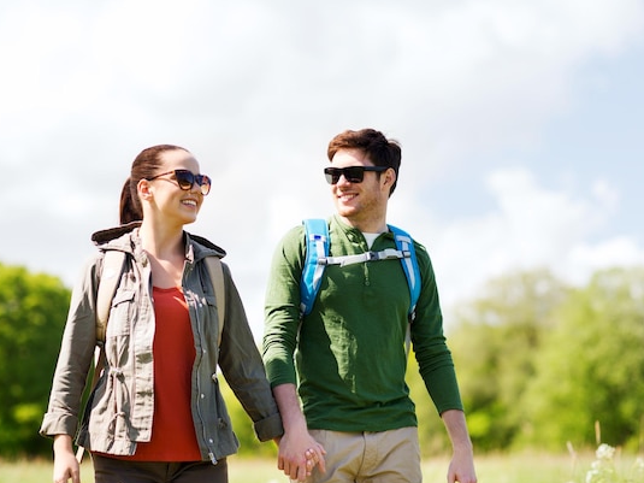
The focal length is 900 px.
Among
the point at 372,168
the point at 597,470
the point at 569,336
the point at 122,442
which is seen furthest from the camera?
the point at 569,336

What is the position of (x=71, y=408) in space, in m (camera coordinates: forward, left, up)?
(4.35, 1.21, -0.81)

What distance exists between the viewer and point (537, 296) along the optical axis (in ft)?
169

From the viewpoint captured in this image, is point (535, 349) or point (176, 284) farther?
point (535, 349)

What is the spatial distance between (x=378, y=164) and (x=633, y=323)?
1614 inches

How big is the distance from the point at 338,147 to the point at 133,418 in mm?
2025

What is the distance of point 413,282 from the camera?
5.26m

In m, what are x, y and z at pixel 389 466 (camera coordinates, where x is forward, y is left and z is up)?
(4.97, -0.37, -1.23)

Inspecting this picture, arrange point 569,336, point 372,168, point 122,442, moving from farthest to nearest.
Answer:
point 569,336 → point 372,168 → point 122,442

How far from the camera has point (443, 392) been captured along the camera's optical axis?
5396mm

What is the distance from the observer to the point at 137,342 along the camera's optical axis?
14.2 feet

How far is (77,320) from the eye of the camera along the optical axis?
14.5 ft

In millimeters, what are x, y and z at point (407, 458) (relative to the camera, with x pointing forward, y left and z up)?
(5031, -473, -1201)

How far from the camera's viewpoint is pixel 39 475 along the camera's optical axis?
1527cm

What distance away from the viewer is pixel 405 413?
5.07 meters

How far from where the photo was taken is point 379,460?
4.97m

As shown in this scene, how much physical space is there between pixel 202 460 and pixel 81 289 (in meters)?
1.04

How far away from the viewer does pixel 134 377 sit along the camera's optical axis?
433cm

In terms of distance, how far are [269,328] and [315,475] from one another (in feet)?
2.73

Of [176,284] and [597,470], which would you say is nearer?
[176,284]

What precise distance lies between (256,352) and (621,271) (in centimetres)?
4230

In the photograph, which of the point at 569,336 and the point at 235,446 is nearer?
the point at 235,446

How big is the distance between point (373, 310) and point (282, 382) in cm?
69
